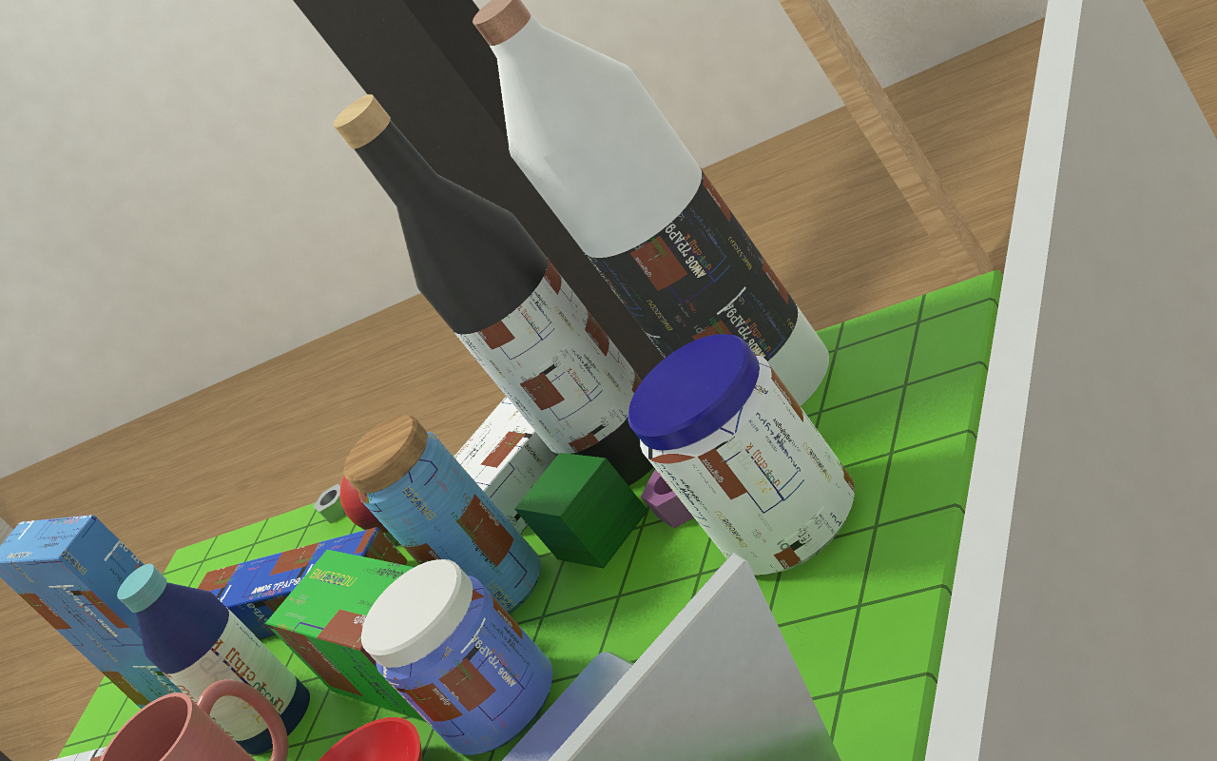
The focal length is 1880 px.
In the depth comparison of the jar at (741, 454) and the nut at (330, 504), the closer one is the jar.
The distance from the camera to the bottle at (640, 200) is 1.10m.
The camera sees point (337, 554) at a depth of 1.24m.
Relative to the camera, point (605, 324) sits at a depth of 2.78m.
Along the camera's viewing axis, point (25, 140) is 4.14m out.
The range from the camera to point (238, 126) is 3.99m.
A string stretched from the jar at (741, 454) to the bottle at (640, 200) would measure 0.18m.
